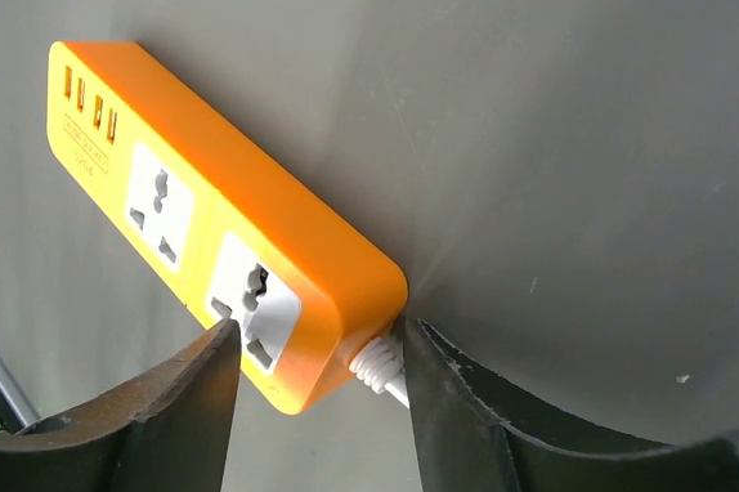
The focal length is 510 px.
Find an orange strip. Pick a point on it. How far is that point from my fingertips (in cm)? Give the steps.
Where the fingertips would meet: at (322, 329), depth ≈ 14.9 cm
Orange strip: at (225, 237), depth ≈ 14.3 cm
Ahead = object depth − fingertip depth = 14.3 − 14.9 = -0.6 cm
Right of the fingertips ≈ -2.7 cm
Down from the fingertips ≈ -2.7 cm
Total distance = √(ahead² + right² + down²) = √((-0.6)² + (-2.7)² + (-2.7)²) = 3.9 cm
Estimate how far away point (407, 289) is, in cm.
14.4
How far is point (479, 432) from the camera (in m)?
0.077
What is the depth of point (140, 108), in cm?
16.0
